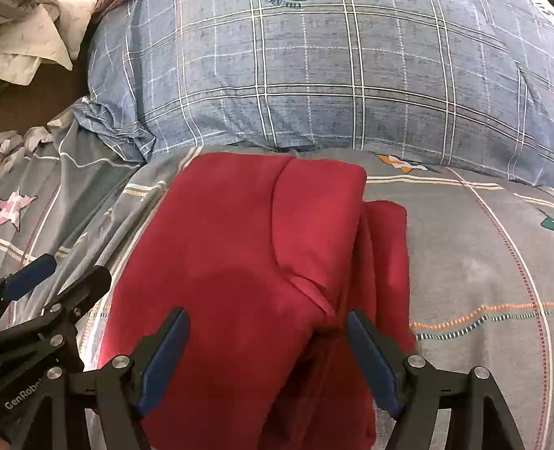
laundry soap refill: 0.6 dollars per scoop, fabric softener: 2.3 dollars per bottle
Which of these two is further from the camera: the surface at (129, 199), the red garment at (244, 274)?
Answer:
The surface at (129, 199).
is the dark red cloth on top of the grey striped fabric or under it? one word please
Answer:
on
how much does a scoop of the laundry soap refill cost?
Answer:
a scoop of the laundry soap refill costs 0.6 dollars.
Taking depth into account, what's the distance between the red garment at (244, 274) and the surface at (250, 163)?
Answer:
Around 9.1 centimeters.
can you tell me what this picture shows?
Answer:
a black and blue gripper is reaching toward a folded dark red cloth lying on grey striped fabric, with blue plaid fabric behind it.
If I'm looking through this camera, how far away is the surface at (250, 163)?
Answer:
Around 18.1 centimeters.
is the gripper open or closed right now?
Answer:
it's open
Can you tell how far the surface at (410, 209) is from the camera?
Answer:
Around 24.4 centimeters.
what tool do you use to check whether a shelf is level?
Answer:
a spirit level
